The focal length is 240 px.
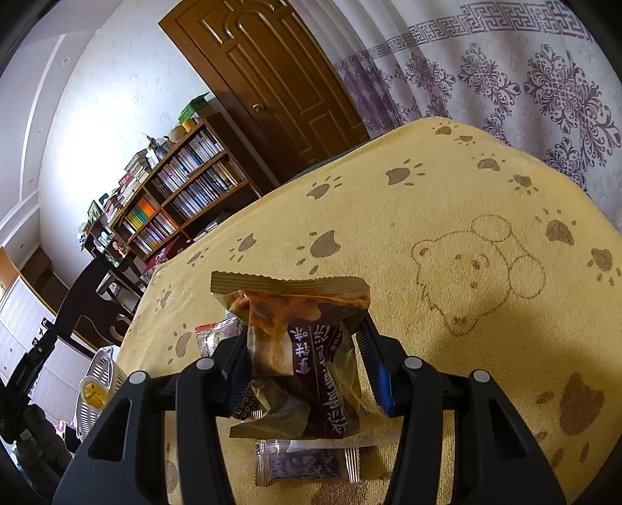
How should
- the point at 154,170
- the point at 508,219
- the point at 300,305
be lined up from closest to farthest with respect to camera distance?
the point at 300,305
the point at 508,219
the point at 154,170

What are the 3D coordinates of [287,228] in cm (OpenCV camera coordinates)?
(-3.3, -4.0, 35.1)

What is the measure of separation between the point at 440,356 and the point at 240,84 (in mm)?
1765

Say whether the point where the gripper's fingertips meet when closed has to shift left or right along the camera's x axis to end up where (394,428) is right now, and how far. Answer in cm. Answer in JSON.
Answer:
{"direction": "right", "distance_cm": 4.8}

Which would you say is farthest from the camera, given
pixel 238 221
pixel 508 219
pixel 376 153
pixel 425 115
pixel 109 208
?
pixel 109 208

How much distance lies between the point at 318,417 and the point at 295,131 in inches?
67.26

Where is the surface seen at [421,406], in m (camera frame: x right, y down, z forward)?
(0.033, 0.044, 0.055)

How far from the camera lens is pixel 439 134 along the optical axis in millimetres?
311

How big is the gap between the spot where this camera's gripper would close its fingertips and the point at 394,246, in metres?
0.13

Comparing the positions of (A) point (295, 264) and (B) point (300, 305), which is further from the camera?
(A) point (295, 264)

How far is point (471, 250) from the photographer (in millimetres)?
167

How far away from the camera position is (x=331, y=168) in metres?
0.42

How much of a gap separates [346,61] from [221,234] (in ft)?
3.59

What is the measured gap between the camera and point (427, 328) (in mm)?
150

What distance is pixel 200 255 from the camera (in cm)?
47.6

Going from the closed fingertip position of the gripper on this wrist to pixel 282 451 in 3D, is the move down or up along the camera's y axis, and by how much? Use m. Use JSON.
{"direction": "down", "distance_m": 0.093}

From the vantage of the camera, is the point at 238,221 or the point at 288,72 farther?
the point at 288,72

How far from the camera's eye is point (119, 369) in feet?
0.81

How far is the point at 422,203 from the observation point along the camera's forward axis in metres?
0.24

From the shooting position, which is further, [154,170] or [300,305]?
[154,170]

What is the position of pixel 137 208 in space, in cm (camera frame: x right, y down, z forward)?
(-160.8, -45.0, 179.4)

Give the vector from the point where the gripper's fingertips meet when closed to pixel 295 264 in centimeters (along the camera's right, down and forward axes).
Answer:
(-1.8, -2.7, 15.4)

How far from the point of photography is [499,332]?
0.12 metres

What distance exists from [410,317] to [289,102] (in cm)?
162.8

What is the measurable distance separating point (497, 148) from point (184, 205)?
2007 millimetres

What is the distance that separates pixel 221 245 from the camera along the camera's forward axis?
45.0 cm

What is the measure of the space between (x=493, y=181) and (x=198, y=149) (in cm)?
171.4
